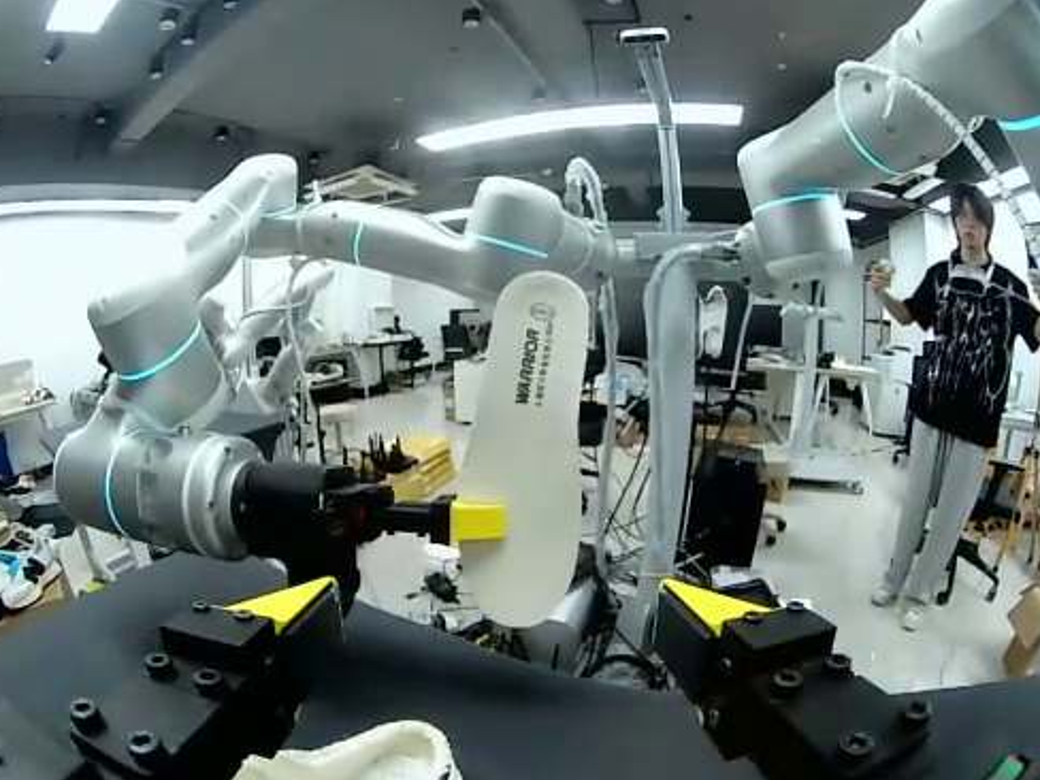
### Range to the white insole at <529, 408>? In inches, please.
That's 11.8 inches.

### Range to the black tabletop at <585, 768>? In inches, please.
That's 9.8 inches.

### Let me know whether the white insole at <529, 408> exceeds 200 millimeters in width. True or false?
False

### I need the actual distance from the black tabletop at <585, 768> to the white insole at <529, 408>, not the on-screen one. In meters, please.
roughly 0.264 meters

